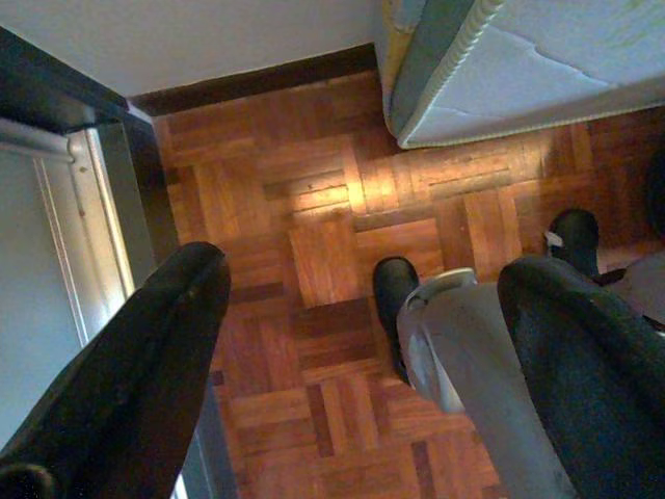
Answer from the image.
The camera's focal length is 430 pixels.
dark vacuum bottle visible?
no
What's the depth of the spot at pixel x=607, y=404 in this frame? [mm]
Depth: 67 millimeters.
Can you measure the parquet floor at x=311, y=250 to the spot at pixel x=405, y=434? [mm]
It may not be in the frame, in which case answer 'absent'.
330 millimeters or so.
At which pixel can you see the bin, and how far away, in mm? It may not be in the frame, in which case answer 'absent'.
absent
